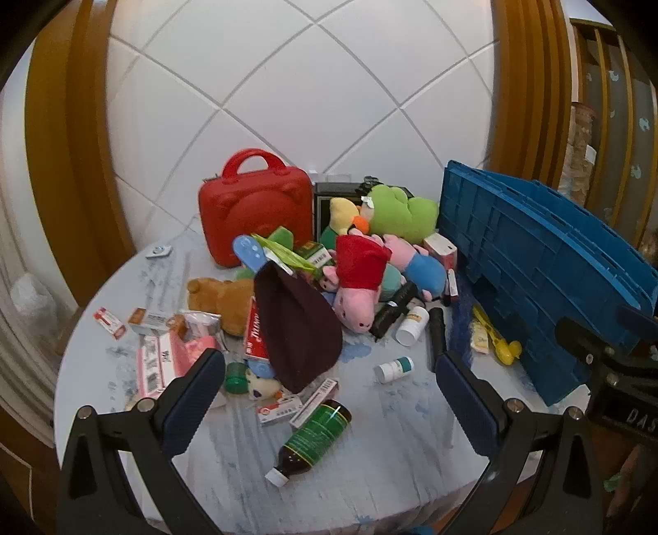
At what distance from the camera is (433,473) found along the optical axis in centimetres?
25.9

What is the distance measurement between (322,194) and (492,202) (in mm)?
383

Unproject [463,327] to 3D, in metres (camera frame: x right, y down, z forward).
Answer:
(0.283, 0.104, 0.467)

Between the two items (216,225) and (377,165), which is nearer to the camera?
(216,225)

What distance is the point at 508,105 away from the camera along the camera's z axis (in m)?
0.669

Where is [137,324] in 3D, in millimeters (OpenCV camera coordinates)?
(-363, 89, 378)

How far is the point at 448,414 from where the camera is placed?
337mm

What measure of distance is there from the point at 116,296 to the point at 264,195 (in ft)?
1.664

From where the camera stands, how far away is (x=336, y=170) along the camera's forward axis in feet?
2.809

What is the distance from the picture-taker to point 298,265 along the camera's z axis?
477 mm

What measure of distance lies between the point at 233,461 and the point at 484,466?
1.238ft

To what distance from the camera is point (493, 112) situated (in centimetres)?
76.7

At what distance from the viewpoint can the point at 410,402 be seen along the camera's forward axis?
361mm

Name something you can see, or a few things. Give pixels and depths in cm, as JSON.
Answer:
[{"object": "green plush", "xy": [401, 214], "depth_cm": 59.6}, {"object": "green label", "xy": [315, 438], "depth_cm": 27.8}, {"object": "brown bear", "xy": [223, 298], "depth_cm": 40.9}, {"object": "round table", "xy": [391, 465], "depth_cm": 27.8}, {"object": "red bear-shaped case", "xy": [254, 205], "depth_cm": 57.6}, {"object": "dark maroon beanie", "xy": [298, 329], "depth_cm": 38.0}]

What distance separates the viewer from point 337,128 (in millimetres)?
763

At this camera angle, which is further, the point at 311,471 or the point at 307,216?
the point at 307,216

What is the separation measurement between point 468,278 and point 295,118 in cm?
70.2

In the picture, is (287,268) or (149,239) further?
(149,239)
